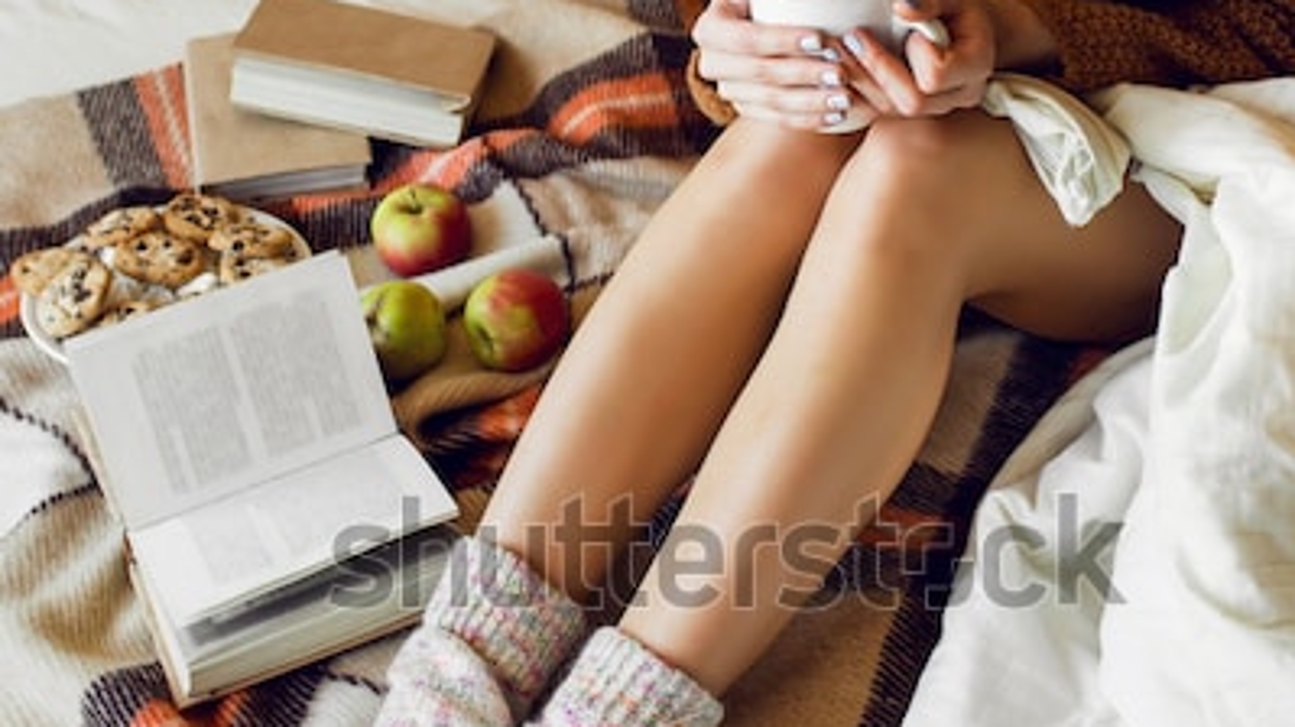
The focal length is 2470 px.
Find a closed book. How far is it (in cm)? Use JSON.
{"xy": [361, 66], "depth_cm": 189.8}
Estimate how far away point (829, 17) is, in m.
1.40
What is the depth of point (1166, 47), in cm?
156.3
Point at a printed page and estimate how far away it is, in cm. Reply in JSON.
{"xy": [287, 530], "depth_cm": 158.3}
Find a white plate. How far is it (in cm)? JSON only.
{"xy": [147, 287], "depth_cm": 175.7}
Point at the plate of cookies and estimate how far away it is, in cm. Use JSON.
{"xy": [147, 264], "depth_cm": 175.3}
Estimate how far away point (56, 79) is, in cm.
197.6
